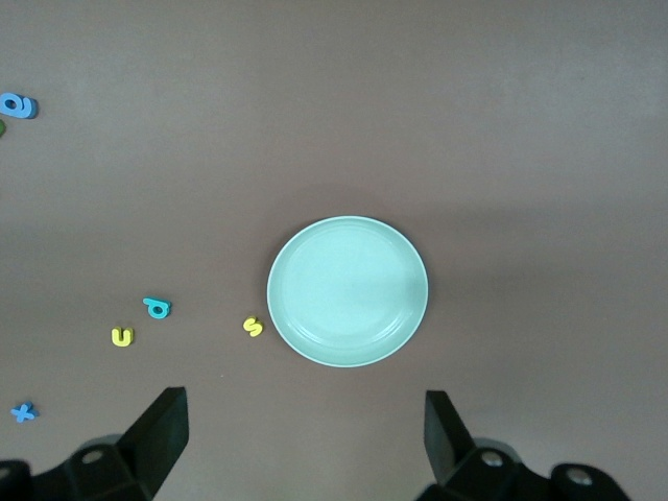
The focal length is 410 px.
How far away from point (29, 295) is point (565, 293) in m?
0.687

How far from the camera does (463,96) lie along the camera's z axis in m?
0.465

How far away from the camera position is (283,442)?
0.566 meters

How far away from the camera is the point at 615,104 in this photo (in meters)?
0.474

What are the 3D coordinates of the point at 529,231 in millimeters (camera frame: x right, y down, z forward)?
(243, -27, 507)

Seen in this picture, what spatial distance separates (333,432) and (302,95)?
446 millimetres

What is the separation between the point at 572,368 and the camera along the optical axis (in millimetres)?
554

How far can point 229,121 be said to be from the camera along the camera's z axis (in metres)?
0.462

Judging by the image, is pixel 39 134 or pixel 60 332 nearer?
pixel 39 134

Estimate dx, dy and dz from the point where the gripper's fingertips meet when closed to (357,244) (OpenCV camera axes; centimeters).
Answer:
(3.7, -6.9, 33.3)

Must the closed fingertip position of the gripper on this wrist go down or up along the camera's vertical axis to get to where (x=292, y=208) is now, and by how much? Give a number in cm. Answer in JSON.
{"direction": "up", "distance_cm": 11.3}

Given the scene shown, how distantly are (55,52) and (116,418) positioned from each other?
1.505 feet

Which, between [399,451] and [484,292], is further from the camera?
[399,451]

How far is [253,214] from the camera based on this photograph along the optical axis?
49.0 cm

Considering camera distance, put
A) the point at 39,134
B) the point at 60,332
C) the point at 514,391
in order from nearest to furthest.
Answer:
the point at 39,134
the point at 60,332
the point at 514,391

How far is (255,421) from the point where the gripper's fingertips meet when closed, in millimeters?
441

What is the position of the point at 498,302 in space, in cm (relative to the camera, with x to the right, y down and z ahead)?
(21.2, 6.5, 52.8)

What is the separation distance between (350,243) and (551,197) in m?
0.256

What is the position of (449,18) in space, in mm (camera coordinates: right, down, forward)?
(125, -260, 445)

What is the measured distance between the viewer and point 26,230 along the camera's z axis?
1.583ft

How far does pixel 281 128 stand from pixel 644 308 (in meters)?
0.530

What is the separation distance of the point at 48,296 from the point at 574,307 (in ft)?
2.231

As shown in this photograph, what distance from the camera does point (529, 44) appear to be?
1.490 ft

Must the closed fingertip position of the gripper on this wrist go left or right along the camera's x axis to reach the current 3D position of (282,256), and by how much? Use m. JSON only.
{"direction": "left", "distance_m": 0.054}

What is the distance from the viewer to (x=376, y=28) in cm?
44.5

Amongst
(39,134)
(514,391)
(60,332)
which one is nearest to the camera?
(39,134)

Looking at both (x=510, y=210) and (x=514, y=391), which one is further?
(x=514, y=391)
